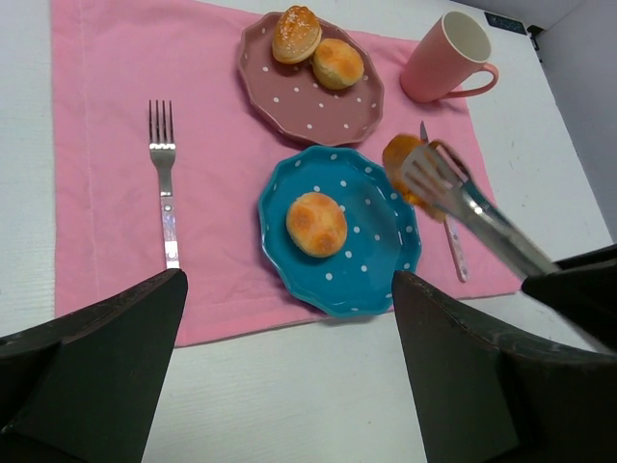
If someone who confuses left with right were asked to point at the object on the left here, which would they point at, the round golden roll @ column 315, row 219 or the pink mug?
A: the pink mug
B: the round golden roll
A

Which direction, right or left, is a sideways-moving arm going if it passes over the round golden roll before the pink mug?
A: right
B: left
A

